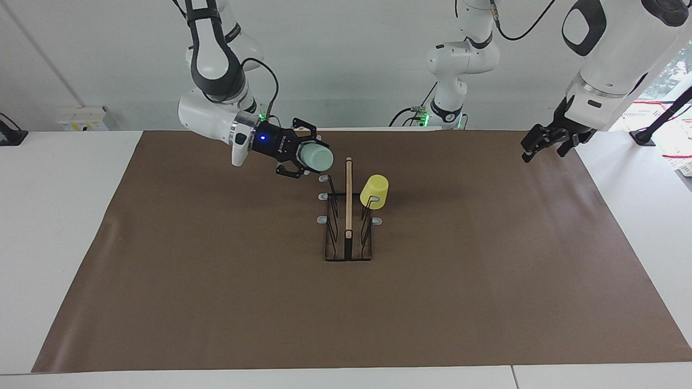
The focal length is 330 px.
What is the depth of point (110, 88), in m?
1.764
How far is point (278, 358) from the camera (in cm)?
79.4
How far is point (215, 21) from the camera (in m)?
0.680
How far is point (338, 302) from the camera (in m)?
0.876
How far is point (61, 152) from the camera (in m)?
1.156
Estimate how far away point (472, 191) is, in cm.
108.7
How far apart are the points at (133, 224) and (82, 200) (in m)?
0.206
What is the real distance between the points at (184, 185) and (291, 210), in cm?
36.6
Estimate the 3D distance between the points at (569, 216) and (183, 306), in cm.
116.7
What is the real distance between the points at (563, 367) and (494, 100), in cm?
154.4
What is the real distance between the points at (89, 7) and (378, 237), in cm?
158.5
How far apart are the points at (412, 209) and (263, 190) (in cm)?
48.4
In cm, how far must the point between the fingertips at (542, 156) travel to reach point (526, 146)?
8.8
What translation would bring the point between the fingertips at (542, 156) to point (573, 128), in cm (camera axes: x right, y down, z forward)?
-1.3, -4.0, -12.4
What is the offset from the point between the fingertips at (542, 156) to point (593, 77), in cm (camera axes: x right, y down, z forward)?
-3.1, -11.1, -19.9
